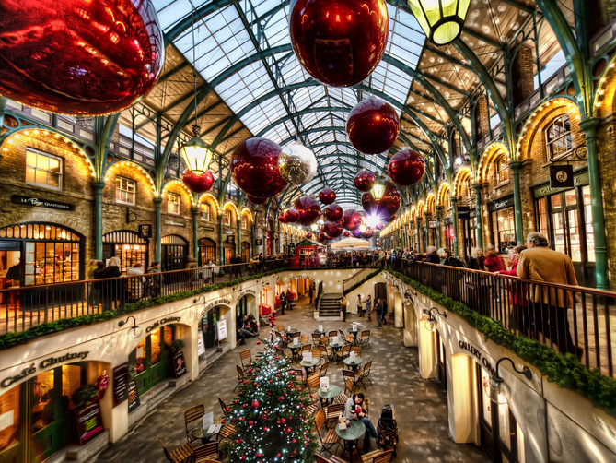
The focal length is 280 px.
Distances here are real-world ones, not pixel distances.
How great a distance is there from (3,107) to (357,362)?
13571 millimetres

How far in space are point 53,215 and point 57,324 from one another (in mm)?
5152

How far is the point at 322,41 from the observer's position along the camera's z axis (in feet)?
7.13

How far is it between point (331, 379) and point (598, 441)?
30.8ft

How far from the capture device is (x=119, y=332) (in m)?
7.74

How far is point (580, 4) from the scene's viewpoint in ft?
23.2

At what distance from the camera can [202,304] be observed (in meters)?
11.9

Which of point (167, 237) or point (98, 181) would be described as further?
point (167, 237)

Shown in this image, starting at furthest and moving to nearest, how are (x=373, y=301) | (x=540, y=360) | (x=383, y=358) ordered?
(x=373, y=301) → (x=383, y=358) → (x=540, y=360)

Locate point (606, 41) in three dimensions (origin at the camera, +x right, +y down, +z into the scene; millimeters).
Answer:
(7058, -4476, 6657)

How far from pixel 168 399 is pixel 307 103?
2060 cm

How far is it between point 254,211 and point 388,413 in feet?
69.1

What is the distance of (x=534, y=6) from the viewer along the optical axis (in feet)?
28.6

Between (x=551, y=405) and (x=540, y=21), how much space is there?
11038mm

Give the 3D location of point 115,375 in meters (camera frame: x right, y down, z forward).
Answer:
(-5.37, 4.02, 7.86)

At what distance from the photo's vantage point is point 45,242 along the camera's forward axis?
9.17m

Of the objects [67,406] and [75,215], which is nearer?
[67,406]

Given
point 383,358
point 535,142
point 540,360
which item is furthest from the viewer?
point 383,358

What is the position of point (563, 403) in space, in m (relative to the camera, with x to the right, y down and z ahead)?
(2.71, 1.82, 2.98)

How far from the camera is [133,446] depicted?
7600 mm

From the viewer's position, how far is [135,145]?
13143mm

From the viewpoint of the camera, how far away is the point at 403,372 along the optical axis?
37.2 feet

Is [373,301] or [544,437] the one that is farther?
[373,301]
